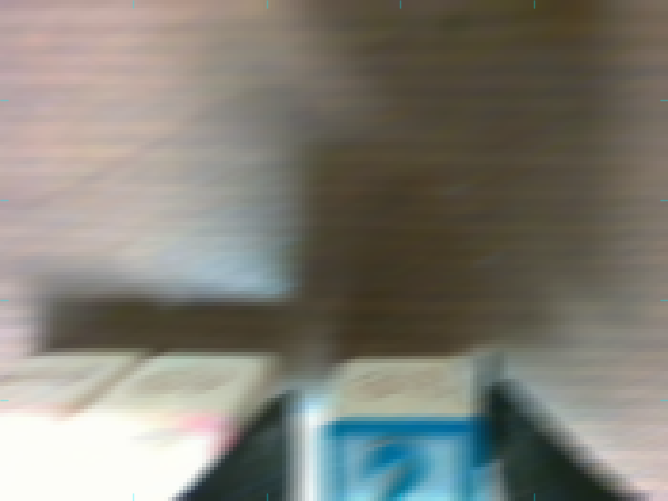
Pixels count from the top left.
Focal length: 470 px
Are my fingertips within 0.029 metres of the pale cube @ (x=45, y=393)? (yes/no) no
